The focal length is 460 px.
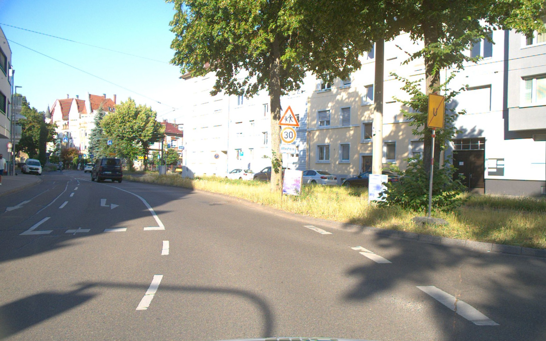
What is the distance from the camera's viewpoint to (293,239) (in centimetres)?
945

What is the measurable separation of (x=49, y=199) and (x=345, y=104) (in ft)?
83.0

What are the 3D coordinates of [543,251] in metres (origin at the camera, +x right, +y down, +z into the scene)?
(4.62, 1.38, 7.96)

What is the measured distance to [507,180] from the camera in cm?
2751

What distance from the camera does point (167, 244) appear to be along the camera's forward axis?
8.70m

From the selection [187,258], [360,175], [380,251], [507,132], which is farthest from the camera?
[360,175]

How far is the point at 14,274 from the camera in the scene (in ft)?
20.9

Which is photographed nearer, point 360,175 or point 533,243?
point 533,243

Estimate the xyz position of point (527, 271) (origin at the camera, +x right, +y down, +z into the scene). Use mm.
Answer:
(3570, 1410, 6544)

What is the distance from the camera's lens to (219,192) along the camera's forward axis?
923 inches

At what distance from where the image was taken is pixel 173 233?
10325 mm

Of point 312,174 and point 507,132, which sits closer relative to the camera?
point 507,132

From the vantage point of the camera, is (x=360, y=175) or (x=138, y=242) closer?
(x=138, y=242)

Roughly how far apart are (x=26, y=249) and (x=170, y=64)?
48.4 feet

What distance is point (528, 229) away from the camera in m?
9.58

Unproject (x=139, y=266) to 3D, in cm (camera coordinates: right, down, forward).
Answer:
(-208, 142, 690)

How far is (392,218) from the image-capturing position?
36.5ft

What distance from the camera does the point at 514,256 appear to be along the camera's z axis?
7814mm

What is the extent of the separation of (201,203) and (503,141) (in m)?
19.4

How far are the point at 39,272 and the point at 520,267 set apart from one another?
695 centimetres

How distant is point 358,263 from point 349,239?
2.29 m

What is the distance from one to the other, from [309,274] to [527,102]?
2431cm

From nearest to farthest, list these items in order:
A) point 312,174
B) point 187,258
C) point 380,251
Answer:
point 187,258 → point 380,251 → point 312,174
